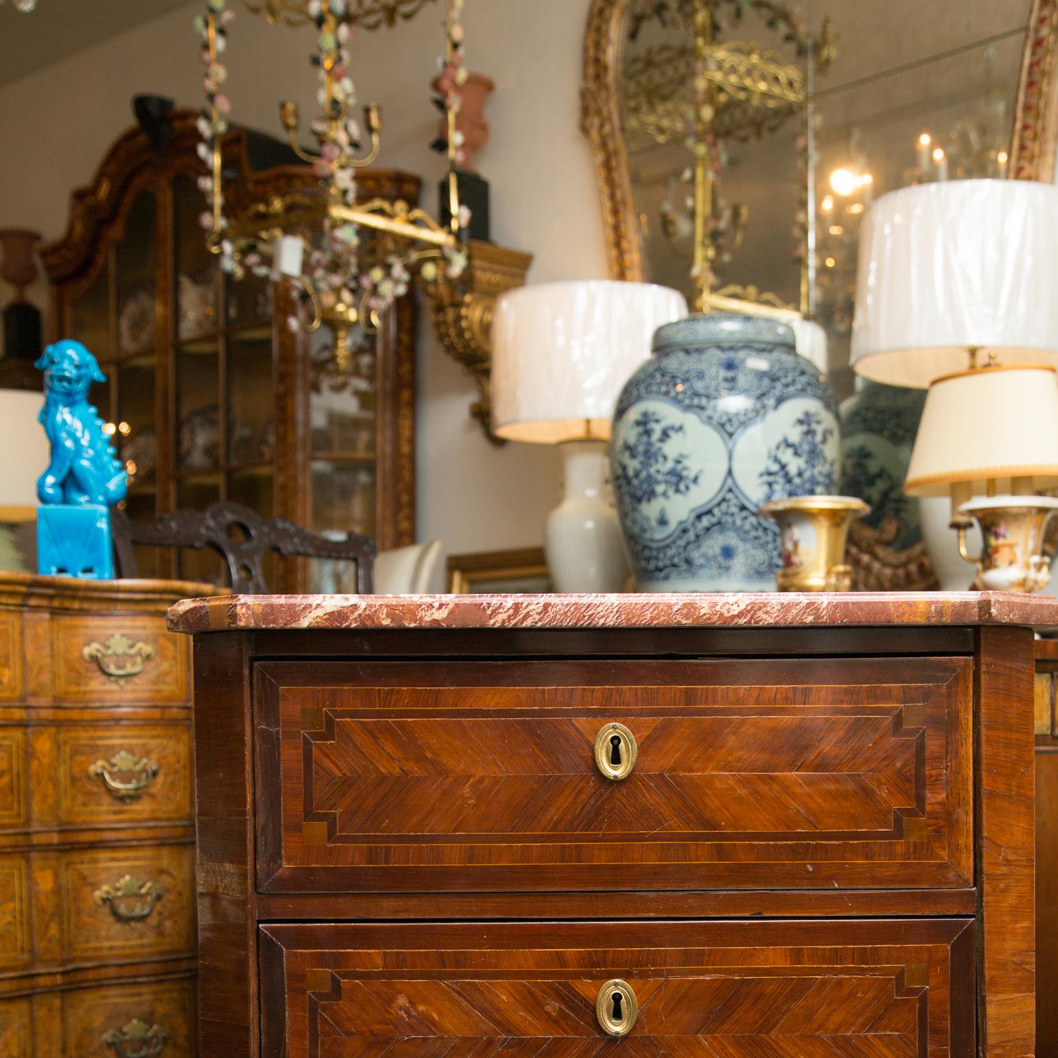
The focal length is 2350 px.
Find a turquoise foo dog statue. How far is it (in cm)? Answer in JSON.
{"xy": [77, 469], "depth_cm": 354.3}
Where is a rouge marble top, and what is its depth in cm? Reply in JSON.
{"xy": [620, 608], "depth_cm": 209.0}
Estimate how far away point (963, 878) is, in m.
2.125
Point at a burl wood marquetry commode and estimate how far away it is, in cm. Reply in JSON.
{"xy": [622, 1040], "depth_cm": 213.6}
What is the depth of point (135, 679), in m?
3.474
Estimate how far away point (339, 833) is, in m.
2.132
